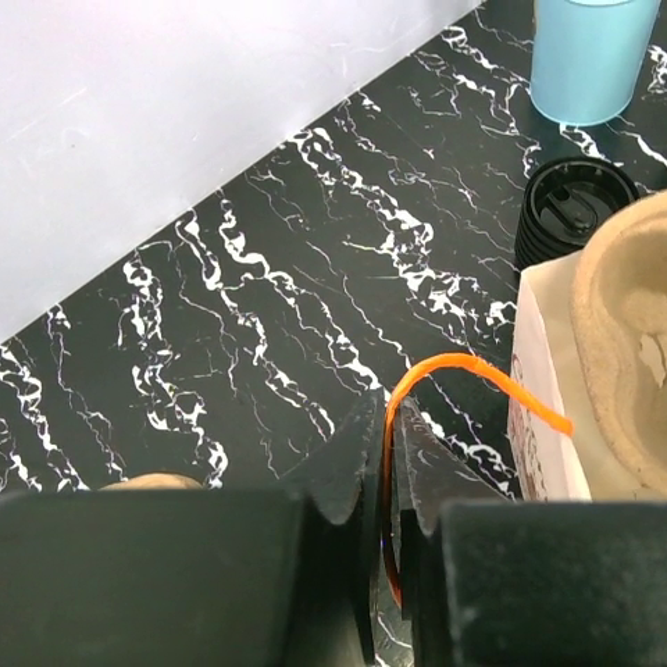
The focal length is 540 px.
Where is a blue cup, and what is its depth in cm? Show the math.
Pixel: (589, 42)
Edge pixels: (532, 63), (641, 63)
Size in pixels = 641 − 532 = 109 px
True size ≈ 10.0 cm
Depth = focal length × true size / size in pixels = 540 × 10.0 / 109 = 49.5 cm
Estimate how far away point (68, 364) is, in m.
0.549
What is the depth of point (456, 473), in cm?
9.0
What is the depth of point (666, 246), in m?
0.188
